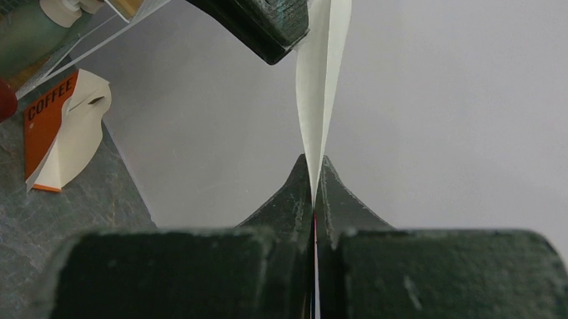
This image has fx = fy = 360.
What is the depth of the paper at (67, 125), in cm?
55.4
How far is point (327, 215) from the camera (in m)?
0.086
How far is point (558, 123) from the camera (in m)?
0.614
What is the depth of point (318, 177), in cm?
11.3
